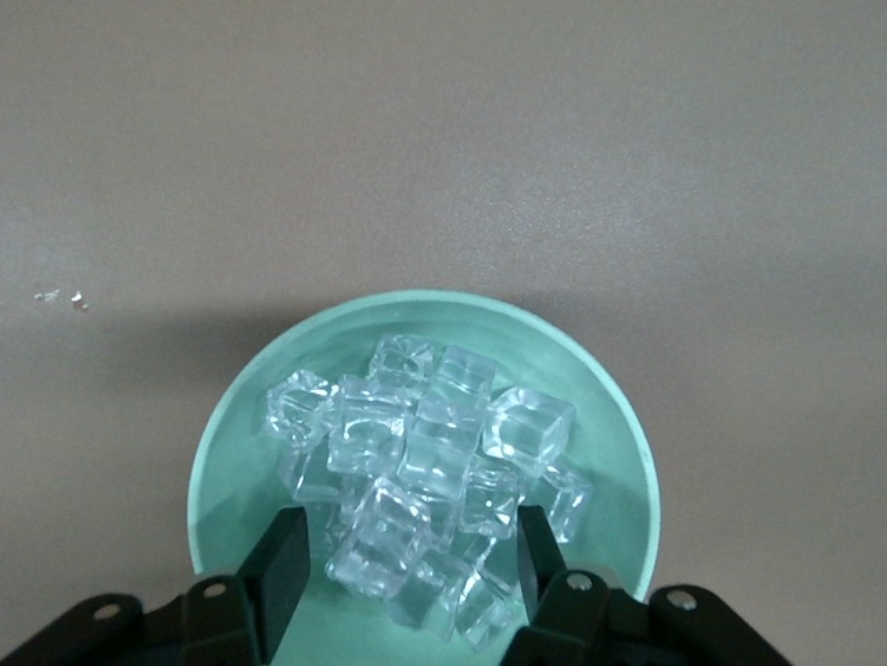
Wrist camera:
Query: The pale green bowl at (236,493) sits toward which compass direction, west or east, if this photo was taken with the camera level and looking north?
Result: West.
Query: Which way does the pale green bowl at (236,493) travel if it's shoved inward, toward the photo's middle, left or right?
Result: Right.
